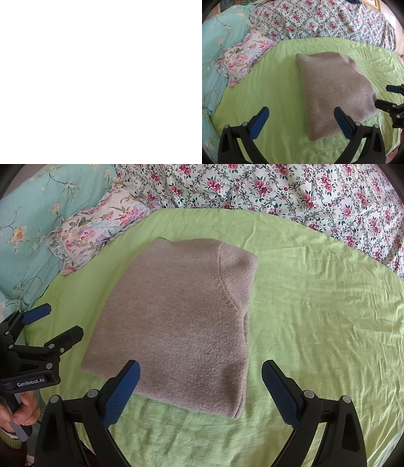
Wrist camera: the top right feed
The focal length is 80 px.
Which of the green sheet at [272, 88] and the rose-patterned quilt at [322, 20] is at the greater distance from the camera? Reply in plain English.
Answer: Of the green sheet at [272, 88] and the rose-patterned quilt at [322, 20], the one farther from the camera is the rose-patterned quilt.
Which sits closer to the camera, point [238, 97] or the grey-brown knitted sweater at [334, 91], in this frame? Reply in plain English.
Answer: Weighing point [238, 97] against the grey-brown knitted sweater at [334, 91] for camera distance, the nearer is the grey-brown knitted sweater at [334, 91].
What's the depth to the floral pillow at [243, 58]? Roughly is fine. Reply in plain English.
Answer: From where the picture was taken, the floral pillow at [243, 58] is about 33 cm away.
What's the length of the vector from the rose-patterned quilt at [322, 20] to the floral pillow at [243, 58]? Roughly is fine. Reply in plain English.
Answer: The vector from the rose-patterned quilt at [322, 20] to the floral pillow at [243, 58] has a length of 52 cm.
